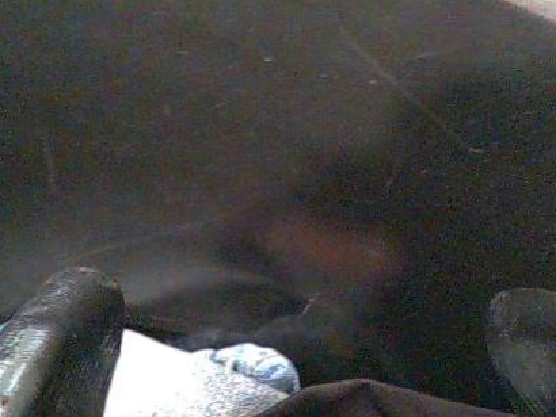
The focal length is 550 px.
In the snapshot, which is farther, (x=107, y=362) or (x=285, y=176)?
(x=285, y=176)

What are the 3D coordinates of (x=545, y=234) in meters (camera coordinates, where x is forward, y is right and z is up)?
(0.142, 0.068, -0.007)

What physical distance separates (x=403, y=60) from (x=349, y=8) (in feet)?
0.056

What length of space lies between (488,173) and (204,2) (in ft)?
0.269

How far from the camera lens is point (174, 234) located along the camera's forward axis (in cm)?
20.2

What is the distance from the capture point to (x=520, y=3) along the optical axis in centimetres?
11.6

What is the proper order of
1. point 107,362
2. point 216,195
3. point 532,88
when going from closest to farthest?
1. point 107,362
2. point 532,88
3. point 216,195

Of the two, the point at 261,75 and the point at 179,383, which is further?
the point at 179,383

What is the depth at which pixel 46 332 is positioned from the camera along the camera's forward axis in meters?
0.070

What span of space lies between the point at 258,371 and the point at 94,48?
134 mm

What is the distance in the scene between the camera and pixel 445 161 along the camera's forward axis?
14.3cm

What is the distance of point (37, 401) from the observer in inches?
2.43

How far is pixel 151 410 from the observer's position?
0.204 m

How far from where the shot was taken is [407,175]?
15.1cm

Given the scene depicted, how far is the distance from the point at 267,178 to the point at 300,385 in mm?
92

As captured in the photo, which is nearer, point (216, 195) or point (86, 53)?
point (86, 53)

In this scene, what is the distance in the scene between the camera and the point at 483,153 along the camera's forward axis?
0.137m

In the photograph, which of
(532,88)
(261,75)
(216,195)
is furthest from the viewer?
(216,195)

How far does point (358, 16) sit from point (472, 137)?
39 mm

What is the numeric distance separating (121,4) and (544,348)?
12.2cm

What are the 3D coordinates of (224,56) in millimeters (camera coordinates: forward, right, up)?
(148, -14, 40)

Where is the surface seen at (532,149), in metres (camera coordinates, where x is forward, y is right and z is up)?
(0.131, 0.059, 0.013)

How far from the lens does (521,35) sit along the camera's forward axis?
11.8 cm
